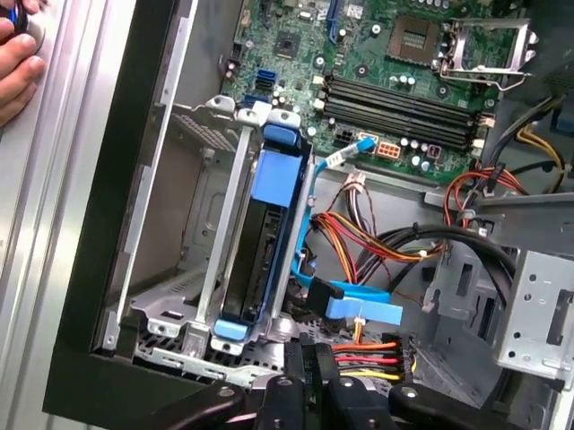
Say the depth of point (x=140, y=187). 176 millimetres
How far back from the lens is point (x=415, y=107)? 314 millimetres
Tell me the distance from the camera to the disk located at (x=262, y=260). 190 millimetres
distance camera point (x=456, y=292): 279 millimetres
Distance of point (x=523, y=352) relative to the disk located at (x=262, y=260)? 141 millimetres
